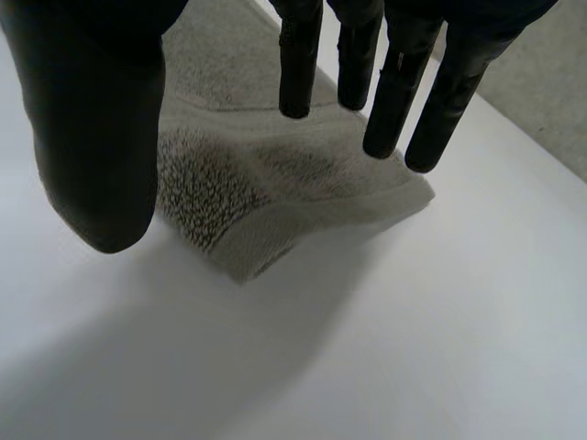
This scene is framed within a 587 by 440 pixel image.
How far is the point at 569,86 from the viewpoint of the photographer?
51.8 cm

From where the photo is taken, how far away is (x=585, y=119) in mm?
521

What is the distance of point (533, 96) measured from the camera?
549mm

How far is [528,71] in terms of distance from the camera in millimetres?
538

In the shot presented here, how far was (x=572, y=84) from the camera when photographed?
0.52m

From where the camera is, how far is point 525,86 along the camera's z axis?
55.0cm

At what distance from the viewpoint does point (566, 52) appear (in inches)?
19.88
